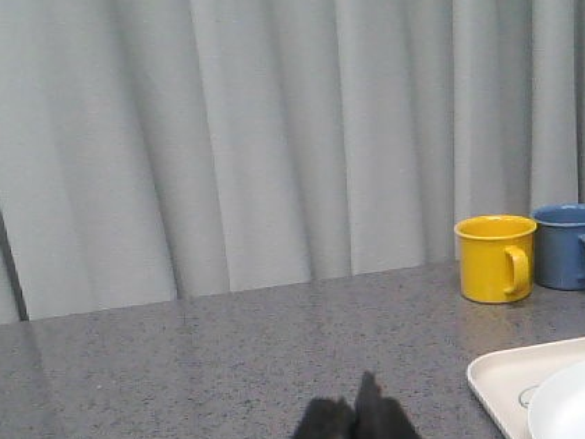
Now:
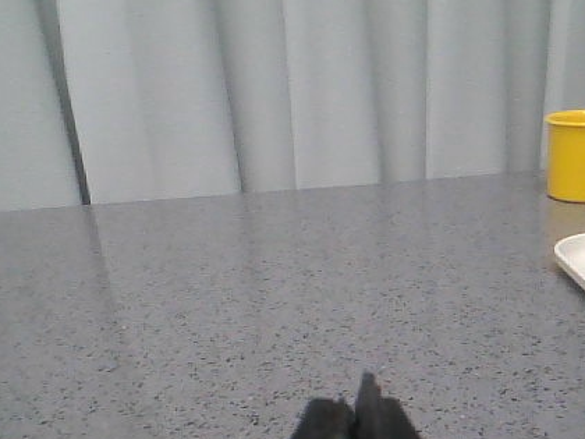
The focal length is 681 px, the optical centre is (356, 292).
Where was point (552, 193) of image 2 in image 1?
[465, 293]
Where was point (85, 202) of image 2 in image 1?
[23, 318]
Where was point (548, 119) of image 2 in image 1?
[457, 226]
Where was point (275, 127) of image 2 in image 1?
[207, 234]
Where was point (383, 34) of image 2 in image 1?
[305, 147]
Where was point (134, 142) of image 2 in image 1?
[69, 259]
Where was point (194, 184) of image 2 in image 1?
[130, 293]
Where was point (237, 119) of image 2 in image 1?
[170, 229]
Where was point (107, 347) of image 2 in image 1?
out of view
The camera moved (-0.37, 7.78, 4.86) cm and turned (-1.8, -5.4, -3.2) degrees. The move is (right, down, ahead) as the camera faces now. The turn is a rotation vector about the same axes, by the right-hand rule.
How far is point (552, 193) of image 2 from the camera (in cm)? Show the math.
Same point in image 1: (465, 293)
Lens distortion: small
With the camera's turn undone = (465, 293) rotated by (1.8, 5.4, 3.2) degrees = (532, 279)
Disparity in y = 279 - 193 = 86 px
Pixels from centre = 279 - 292 = -13 px
Depth = (focal length · move down - pixels from centre · move ahead) / disparity = (681 · 7.78 - (-13) · 4.86) / 86 = (5298.18 - (-63.18)) / 86 = 5361.36 / 86 = 62.3 cm
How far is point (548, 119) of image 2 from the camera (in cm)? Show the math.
Same point in image 1: (457, 226)
Lens distortion: small
With the camera's turn undone = (457, 226) rotated by (1.8, 5.4, 3.2) degrees = (528, 211)
Disparity in y = 211 - 119 = 92 px
Pixels from centre = 211 - 292 = -81 px
Depth = (focal length · move down - pixels from centre · move ahead) / disparity = (681 · 7.78 - (-81) · 4.86) / 92 = (5298.18 - (-393.66)) / 92 = 5691.84 / 92 = 61.9 cm
